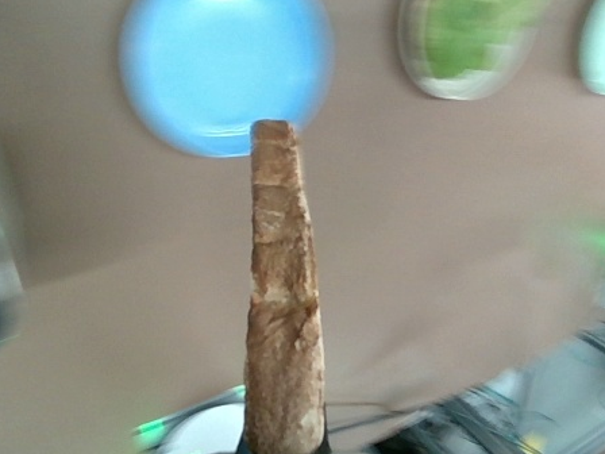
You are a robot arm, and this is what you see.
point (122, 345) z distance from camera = 63.0 cm.
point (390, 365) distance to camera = 89.8 cm.
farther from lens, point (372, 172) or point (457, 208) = Point (457, 208).
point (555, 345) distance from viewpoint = 116.2 cm.
